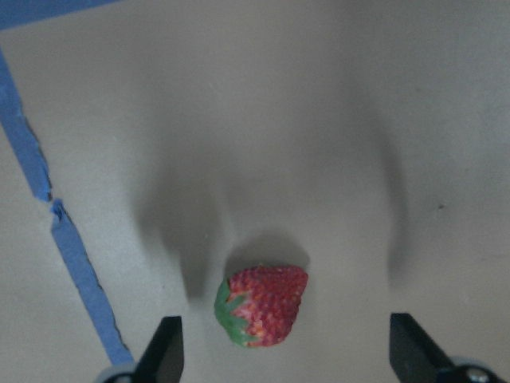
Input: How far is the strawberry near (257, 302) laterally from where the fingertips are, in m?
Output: 0.011 left
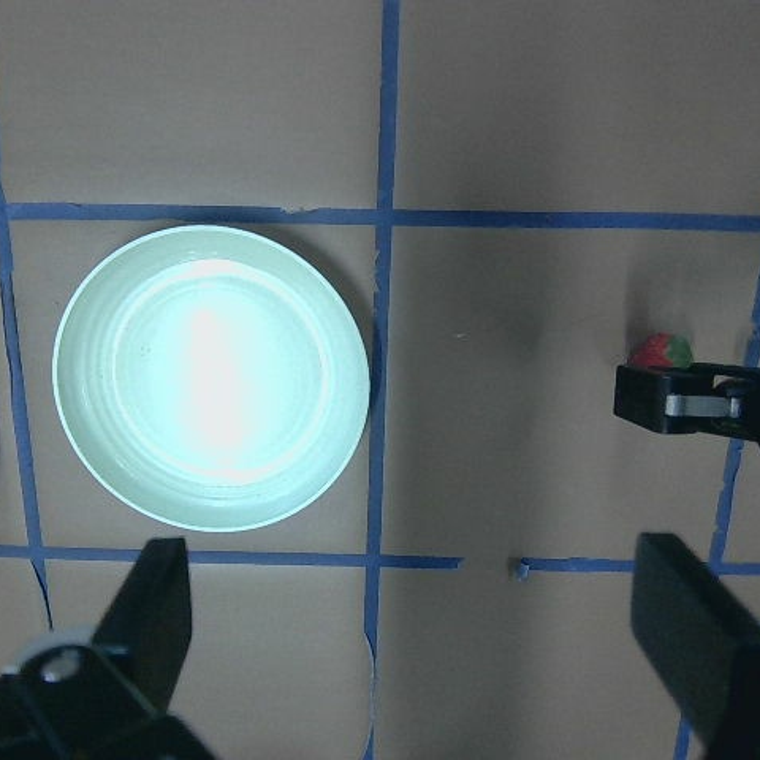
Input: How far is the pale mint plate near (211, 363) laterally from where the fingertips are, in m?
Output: 0.111 left
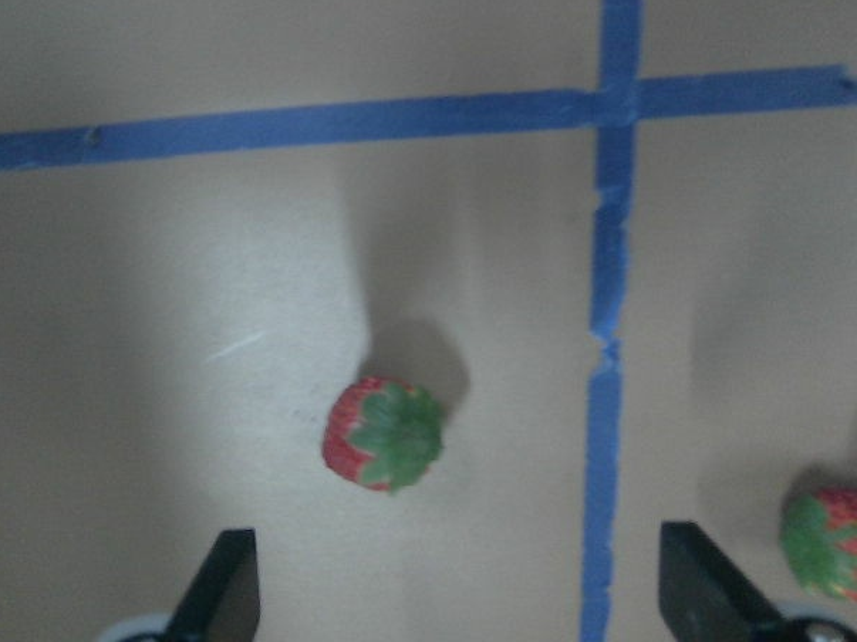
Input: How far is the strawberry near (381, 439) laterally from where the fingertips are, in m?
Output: 0.018 left
